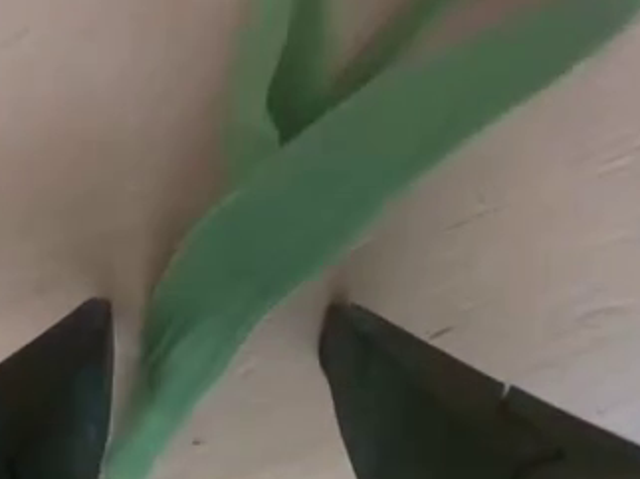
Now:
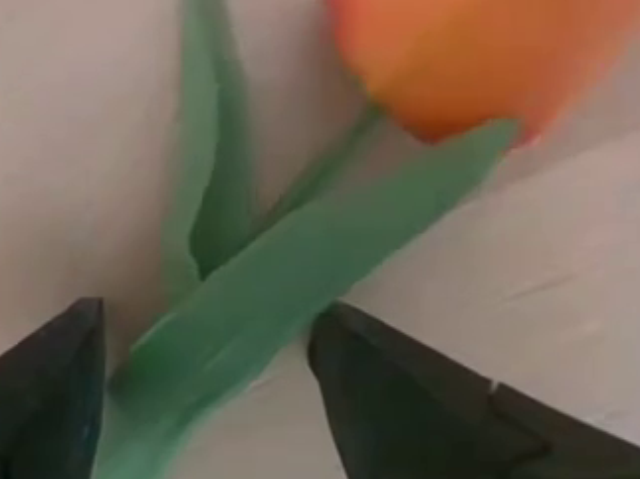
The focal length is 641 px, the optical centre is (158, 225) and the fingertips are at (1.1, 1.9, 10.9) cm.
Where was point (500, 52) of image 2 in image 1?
out of view
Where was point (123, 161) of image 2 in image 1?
[193, 18]
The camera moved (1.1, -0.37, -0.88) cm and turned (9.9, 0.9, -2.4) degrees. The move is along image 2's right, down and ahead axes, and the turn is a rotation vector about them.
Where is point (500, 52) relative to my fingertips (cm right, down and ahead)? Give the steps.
In image 1: out of view, so can't triangulate
Depth by eye ~ 9.2 cm
Right of the camera = (x - centre x) * depth / focal length = (500 - 158) * 9.2 / 641 = 4.9 cm
Down from the camera = (y - centre y) * depth / focal length = (52 - 225) * 9.2 / 641 = -2.5 cm
From the fingertips = (right, down, depth) - fingertips = (4.9, -2.5, 9.2) - (1.1, 1.9, 10.9) = (3.8, -4.4, -1.7) cm
Is that point where the fingertips would close? no
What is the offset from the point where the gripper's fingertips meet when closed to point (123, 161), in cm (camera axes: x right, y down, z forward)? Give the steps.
In image 1: (193, 18)
Lens distortion: small
With the camera's turn undone = (193, 18) rotated by (-9.9, -0.9, 2.4) degrees = (188, 136)
Parallax in x = 188 - 123 = 65 px
Pixels from centre = 188 - 158 = 30 px
Depth = (focal length * move right - pixels from centre * move ahead) / parallax = (641 * 1.1 - 30 * (-0.88)) / 65 = (705.1 - (-26.4)) / 65 = 731.5 / 65 = 11.3 cm
Right of the camera = (x - centre x) * depth / focal length = (123 - 158) * 11.3 / 641 = -0.6 cm
Down from the camera = (y - centre y) * depth / focal length = (161 - 225) * 11.3 / 641 = -1.1 cm
From the fingertips = (right, down, depth) - fingertips = (-0.6, -1.1, 11.3) - (1.1, 1.9, 10.9) = (-1.7, -3.0, 0.4) cm
Is that point where the fingertips would close? no
